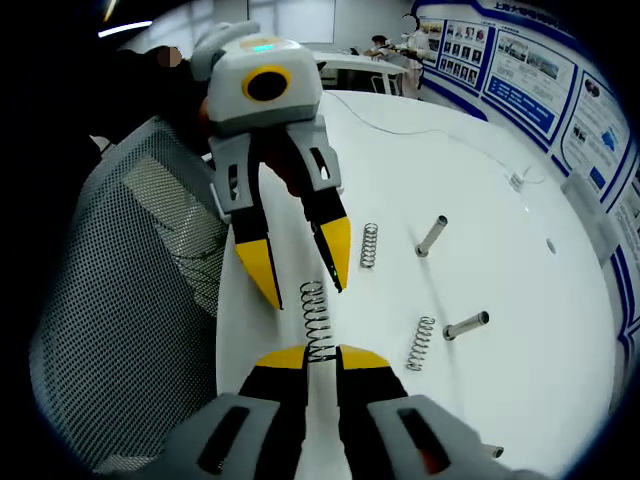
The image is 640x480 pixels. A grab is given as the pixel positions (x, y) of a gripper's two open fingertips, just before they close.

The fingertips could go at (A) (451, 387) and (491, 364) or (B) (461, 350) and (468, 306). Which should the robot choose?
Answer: B

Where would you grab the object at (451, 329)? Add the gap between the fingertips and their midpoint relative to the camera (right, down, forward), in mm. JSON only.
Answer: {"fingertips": [[462, 311], [466, 342]], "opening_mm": 30, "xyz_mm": [127, 72, 151]}

